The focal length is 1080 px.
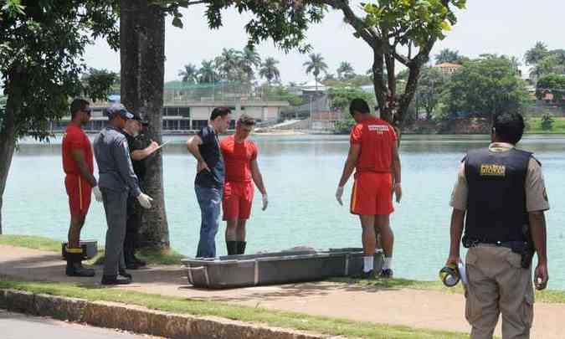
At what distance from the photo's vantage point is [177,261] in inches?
540

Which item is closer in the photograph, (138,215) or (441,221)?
(138,215)

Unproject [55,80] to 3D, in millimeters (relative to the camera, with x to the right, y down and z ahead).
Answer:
(-3753, -1468, 17812)

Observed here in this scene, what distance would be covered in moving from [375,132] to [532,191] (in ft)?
16.8

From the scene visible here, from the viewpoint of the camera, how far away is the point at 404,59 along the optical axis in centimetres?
1319

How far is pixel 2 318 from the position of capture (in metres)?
10.3

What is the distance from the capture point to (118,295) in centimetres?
1026

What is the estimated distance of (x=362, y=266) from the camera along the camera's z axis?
12.0m

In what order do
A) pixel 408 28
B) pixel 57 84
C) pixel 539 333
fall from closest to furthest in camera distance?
pixel 539 333
pixel 408 28
pixel 57 84

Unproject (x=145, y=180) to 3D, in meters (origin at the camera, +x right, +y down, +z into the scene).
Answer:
(-1.82, 0.14, 14.25)

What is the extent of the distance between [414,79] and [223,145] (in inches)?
101

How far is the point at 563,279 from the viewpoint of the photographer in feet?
61.3

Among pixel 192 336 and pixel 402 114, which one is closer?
pixel 192 336

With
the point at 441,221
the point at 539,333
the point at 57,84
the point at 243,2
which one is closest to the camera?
the point at 539,333

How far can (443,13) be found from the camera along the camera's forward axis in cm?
1162

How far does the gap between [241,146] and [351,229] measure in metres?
15.1

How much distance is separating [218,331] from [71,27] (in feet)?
32.2

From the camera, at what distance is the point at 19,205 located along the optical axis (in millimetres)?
36219

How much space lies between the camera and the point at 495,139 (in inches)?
269

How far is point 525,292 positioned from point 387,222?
17.0 feet

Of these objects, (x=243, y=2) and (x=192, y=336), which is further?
(x=243, y=2)

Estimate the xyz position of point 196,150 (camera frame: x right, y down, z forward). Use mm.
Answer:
(-981, -219, 12250)

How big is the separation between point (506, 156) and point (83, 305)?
16.1ft
